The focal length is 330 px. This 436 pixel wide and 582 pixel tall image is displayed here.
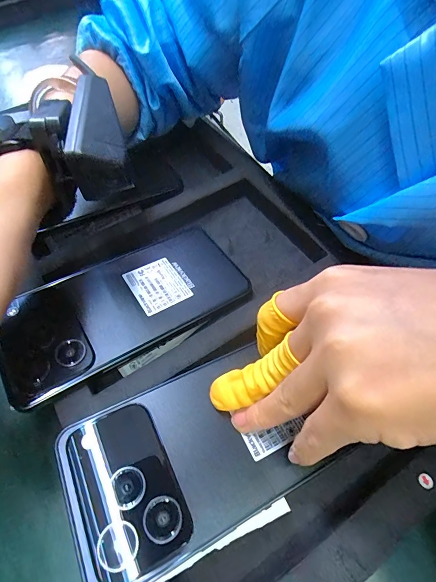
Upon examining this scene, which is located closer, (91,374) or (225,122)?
(91,374)

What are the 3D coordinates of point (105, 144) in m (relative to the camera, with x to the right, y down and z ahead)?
(-0.057, -0.074, 0.165)

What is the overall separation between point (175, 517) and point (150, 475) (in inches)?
0.82

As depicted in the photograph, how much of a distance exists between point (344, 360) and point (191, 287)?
0.450ft

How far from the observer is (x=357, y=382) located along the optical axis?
10.9 cm

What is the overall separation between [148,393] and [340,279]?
4.64 inches

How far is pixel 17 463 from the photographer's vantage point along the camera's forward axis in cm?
19.4

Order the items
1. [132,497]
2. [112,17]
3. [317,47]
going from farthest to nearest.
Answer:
1. [112,17]
2. [317,47]
3. [132,497]

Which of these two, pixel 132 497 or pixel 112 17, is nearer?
pixel 132 497

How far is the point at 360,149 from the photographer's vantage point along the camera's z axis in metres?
0.17

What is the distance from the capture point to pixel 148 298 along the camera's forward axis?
0.22 m

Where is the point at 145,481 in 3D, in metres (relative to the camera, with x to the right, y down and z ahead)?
(-0.034, 0.089, 0.159)

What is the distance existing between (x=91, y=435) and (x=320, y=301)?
12.9 centimetres

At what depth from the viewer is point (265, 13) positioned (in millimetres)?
197

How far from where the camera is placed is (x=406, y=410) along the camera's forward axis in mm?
103

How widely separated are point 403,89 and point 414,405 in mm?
130

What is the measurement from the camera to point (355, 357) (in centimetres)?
11.2

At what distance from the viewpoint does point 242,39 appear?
0.687ft

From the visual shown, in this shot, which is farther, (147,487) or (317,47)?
(317,47)

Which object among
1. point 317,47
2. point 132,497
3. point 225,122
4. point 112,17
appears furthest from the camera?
point 225,122

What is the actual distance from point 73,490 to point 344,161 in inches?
8.41

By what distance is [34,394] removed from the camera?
176 mm

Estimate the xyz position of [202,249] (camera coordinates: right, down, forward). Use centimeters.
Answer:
(-1.2, -3.3, 26.1)
